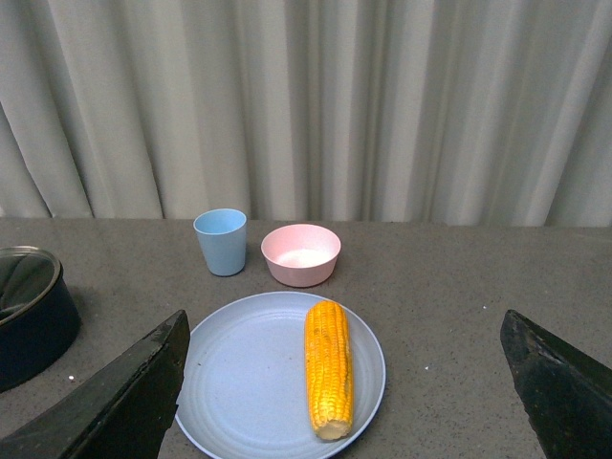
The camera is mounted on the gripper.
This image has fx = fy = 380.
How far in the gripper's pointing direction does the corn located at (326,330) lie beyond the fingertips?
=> 228 mm.
